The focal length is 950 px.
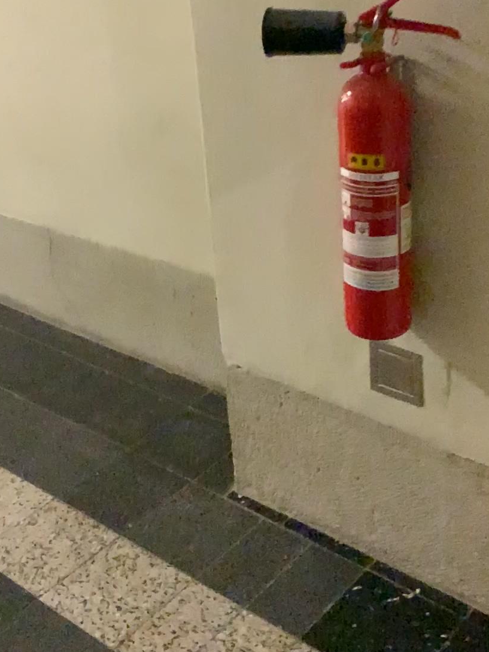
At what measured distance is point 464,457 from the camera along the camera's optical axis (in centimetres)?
157

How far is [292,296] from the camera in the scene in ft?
5.50

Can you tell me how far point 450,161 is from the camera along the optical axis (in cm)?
134

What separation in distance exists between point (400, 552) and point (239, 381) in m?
0.43

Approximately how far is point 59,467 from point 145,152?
0.73m

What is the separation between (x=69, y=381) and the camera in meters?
2.45

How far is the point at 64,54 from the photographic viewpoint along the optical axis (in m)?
2.23

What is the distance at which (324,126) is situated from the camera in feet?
4.82

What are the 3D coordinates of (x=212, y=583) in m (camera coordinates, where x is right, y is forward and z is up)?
(-0.06, 1.78, -0.46)

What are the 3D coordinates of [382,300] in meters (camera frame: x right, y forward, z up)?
(0.21, 1.46, 0.04)

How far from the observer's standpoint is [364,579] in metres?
1.77

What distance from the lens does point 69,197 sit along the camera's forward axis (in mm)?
2466

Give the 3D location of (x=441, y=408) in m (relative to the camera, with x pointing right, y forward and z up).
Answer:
(0.32, 1.55, -0.13)

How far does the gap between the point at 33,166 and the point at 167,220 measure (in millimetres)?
501

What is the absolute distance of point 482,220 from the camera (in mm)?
1347
